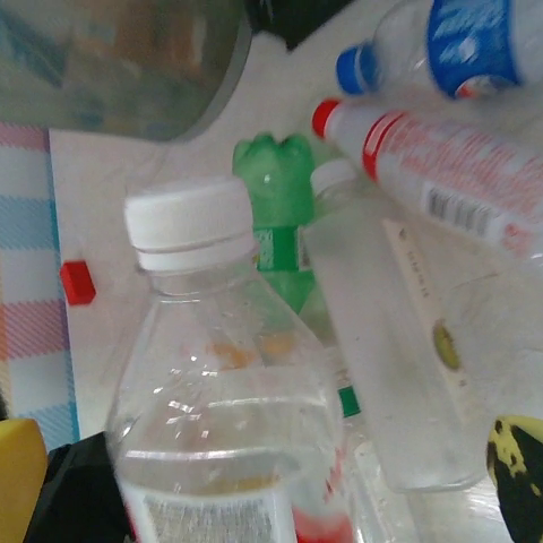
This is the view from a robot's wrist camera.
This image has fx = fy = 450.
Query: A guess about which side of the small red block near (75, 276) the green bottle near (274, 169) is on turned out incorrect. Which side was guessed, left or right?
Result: Left.
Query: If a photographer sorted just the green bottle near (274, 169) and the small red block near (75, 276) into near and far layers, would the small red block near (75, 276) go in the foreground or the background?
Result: The background.
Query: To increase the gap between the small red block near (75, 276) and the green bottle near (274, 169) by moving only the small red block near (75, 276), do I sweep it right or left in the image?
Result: Left.
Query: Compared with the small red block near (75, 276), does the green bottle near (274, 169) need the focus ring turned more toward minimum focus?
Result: Yes.
